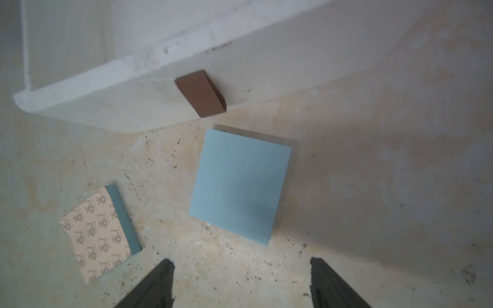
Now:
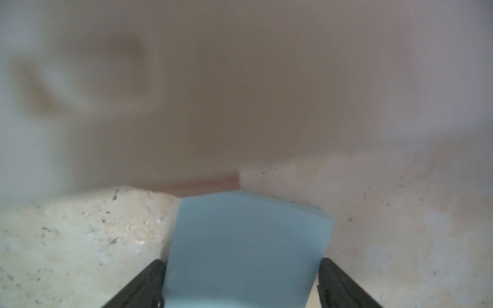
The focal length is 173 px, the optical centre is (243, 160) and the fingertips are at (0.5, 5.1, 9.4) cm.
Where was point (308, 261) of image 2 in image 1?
[276, 174]
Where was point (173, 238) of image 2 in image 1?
[200, 160]
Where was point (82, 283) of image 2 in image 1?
[159, 190]
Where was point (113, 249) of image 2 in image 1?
[174, 171]
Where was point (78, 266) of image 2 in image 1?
[159, 180]
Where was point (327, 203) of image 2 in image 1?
[294, 143]
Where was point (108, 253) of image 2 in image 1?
[172, 173]
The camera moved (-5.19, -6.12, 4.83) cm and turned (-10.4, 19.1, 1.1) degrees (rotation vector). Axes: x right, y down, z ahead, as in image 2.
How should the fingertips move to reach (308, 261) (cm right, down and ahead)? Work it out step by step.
Match in image 1: (276, 174)
Lens distortion: small
Without the rotation = (276, 174) rotated by (10.4, -19.1, -1.1) degrees = (218, 142)
Parallax in y = 142 - 261 = -119 px
Pixels from centre = 142 - 160 = -18 px
Depth = (focal length * move down - pixels from centre * move ahead) / parallax = (173 * (-6.12) - (-18) * 4.83) / (-119) = (-1058.76 - (-86.94)) / (-119) = -971.82 / (-119) = 8.2 cm
Right of the camera ≈ 3.1 cm
Down from the camera ≈ 4.5 cm
Offset = (right, down, depth) - fingertips = (3.1, 4.5, 8.2) - (0.5, 5.1, 9.4) = (2.6, -0.6, -1.2) cm
Between the fingers? maybe
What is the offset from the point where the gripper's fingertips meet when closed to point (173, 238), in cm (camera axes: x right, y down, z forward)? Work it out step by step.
Match in image 1: (200, 160)
Lens distortion: small
Without the rotation = (200, 160) rotated by (10.4, -19.1, -1.1) degrees = (128, 127)
Parallax in y = 127 - 238 = -111 px
Pixels from centre = 127 - 160 = -33 px
Depth = (focal length * move down - pixels from centre * move ahead) / parallax = (173 * (-6.12) - (-33) * 4.83) / (-111) = (-1058.76 - (-159.39)) / (-111) = -899.37 / (-111) = 8.1 cm
Right of the camera ≈ -3.3 cm
Down from the camera ≈ 3.4 cm
Offset = (right, down, depth) - fingertips = (-3.3, 3.4, 8.1) - (0.5, 5.1, 9.4) = (-3.8, -1.7, -1.3) cm
Between the fingers? no
